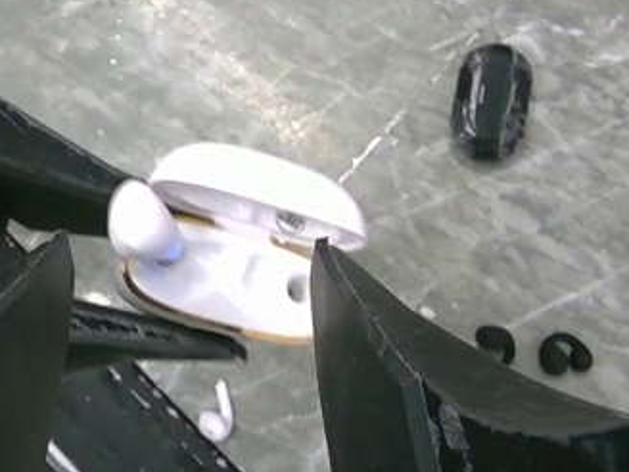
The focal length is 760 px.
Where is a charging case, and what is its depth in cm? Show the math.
Position in the image: (252, 212)
Edges: (220, 331), (273, 157)
Apparent span = √((273 - 220)² + (331 - 157)²) = 182 px
Actual span ≈ 4.2 cm
Distance = focal length × actual span / apparent span = 760 × 4.2 / 182 = 17.5 cm
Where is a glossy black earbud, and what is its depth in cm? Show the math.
Position in the image: (555, 359)
Edges: (540, 356), (587, 349)
Apparent span = √((587 - 540)² + (356 - 349)²) = 48 px
Actual span ≈ 2.5 cm
Distance = focal length × actual span / apparent span = 760 × 2.5 / 48 = 39.6 cm
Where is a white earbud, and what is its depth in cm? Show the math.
Position in the image: (142, 229)
Edges: (145, 185), (145, 261)
Apparent span = 261 - 185 = 76 px
Actual span ≈ 1.7 cm
Distance = focal length × actual span / apparent span = 760 × 1.7 / 76 = 17.0 cm
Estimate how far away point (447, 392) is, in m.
0.078
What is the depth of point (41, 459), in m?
0.122
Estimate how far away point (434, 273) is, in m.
0.419
